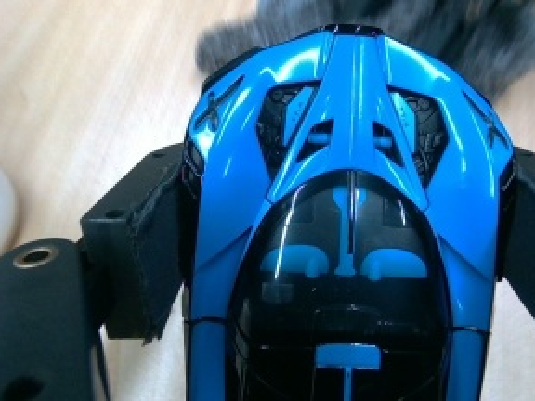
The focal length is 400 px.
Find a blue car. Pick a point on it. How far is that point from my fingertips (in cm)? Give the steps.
Where the fingertips would meet: pixel (346, 185), depth: about 11.2 cm
Blue car: pixel (346, 164), depth: about 7.3 cm
Ahead = object depth - fingertip depth = 7.3 - 11.2 = -3.9 cm
Right of the fingertips: about -0.3 cm
Down from the fingertips: about -0.5 cm
Straight-line distance = sqrt(ahead^2 + right^2 + down^2) = sqrt((-3.9)^2 + (-0.3)^2 + (-0.5)^2) = 3.9 cm
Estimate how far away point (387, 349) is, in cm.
6.9
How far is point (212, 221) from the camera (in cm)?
7.5
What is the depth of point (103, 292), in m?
0.067
